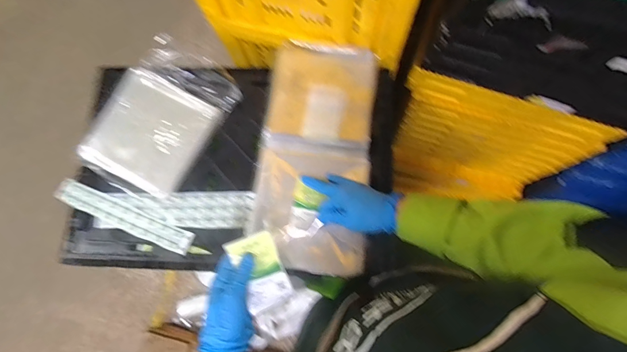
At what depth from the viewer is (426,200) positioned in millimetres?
472

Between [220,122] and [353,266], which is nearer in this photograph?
[353,266]

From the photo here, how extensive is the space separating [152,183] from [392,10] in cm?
50.6

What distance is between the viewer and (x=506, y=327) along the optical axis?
260mm

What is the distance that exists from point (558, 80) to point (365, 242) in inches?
15.95

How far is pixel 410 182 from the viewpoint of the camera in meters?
1.074

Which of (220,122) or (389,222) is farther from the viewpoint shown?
(220,122)

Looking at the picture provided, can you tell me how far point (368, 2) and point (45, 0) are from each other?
6.730 ft

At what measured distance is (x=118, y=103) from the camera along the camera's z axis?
621 millimetres

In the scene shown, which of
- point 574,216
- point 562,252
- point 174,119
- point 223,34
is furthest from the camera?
point 223,34

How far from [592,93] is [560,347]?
1.534ft

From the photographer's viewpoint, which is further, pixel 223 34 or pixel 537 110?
pixel 223 34

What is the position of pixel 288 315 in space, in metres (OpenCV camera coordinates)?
(-0.097, 0.551, 1.288)

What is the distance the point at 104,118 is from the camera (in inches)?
24.55

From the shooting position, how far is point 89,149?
0.608m

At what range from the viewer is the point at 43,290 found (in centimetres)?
141.1

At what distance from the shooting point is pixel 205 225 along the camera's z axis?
1.909ft

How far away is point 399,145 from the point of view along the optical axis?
0.937 metres

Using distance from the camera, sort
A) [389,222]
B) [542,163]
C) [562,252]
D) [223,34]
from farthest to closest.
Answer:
[542,163], [223,34], [389,222], [562,252]

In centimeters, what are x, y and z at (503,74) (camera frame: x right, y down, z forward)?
(32.5, -17.4, 54.8)

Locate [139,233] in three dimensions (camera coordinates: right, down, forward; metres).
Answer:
(-0.309, 0.102, 0.581)

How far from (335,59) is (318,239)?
13.28 inches

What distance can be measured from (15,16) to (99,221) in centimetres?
186.5
